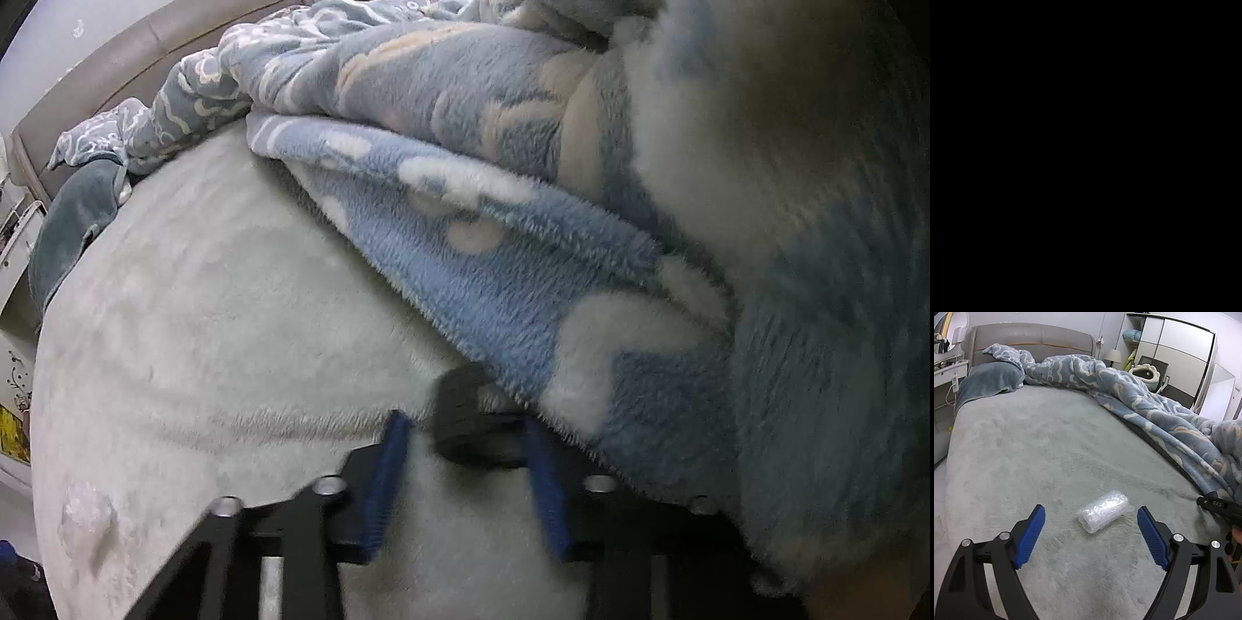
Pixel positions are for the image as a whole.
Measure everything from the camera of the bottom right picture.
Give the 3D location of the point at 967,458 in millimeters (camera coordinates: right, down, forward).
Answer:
(-249, -17, 224)

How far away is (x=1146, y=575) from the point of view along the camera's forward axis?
12.9cm

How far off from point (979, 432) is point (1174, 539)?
416mm

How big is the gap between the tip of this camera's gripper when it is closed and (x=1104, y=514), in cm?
4.6

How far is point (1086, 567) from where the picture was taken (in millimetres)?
134

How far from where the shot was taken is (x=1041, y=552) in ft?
0.45

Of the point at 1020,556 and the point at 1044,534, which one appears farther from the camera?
the point at 1044,534

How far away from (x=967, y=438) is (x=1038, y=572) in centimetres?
34.3

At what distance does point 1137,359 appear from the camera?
5.556 ft

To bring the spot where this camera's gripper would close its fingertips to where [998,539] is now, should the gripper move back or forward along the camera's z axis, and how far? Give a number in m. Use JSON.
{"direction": "back", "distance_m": 0.064}

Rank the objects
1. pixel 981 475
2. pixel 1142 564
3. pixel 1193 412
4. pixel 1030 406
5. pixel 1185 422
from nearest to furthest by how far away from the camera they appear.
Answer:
pixel 1142 564 < pixel 981 475 < pixel 1185 422 < pixel 1030 406 < pixel 1193 412

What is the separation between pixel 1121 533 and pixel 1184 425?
0.35 meters

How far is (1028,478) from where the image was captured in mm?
217

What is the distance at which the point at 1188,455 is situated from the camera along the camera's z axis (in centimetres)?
30.0

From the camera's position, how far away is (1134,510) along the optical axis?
20.8cm

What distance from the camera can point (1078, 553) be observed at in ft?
0.48

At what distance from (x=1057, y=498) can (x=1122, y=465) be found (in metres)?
0.15

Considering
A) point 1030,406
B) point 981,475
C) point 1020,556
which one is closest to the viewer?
point 1020,556

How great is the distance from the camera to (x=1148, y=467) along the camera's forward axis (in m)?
0.30

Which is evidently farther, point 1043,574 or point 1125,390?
point 1125,390

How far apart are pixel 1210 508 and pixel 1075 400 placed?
1.955ft

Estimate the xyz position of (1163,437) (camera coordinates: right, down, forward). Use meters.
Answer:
(0.205, -0.079, 0.355)

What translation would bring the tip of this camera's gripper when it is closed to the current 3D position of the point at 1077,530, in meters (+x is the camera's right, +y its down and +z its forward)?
(-0.015, 0.043, 0.040)

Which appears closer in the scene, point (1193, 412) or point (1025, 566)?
point (1025, 566)

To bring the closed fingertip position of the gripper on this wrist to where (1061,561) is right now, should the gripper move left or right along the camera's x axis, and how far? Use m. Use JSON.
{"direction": "left", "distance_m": 0.032}

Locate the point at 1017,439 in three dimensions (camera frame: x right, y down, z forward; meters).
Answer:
(-0.156, -0.057, 0.290)

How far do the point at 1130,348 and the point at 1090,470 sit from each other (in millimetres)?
2799
